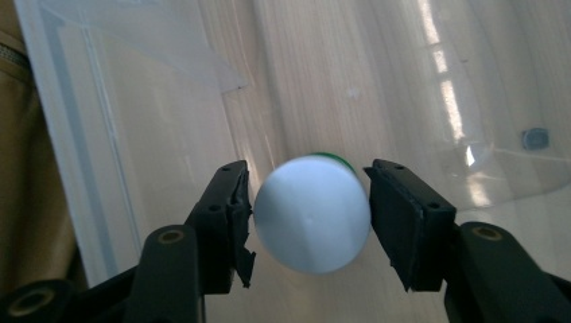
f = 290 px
### Before the grasp: does the white ball seen at (311, 211) fit within a 7 cm grip aperture? Format: JSON
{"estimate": true}

### Distance of the white ball seen at (311, 211) from the lens? Measure in cm. Format: JSON
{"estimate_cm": 8.1}

